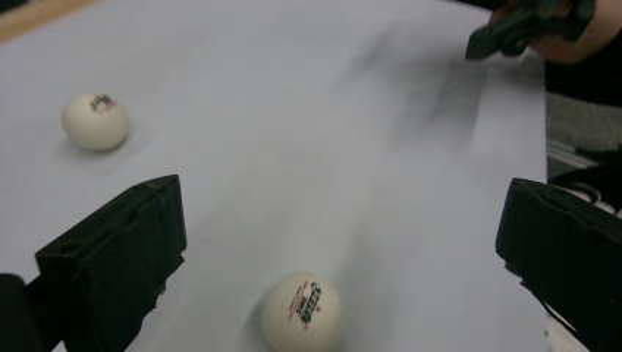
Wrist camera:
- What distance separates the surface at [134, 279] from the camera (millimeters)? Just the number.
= 67
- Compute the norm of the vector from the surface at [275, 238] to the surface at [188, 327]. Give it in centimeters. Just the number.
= 6.8
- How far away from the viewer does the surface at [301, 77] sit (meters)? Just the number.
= 0.308
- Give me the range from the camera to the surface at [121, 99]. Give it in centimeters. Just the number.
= 27.0
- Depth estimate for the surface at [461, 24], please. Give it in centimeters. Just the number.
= 39.7
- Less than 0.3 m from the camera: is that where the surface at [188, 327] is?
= yes
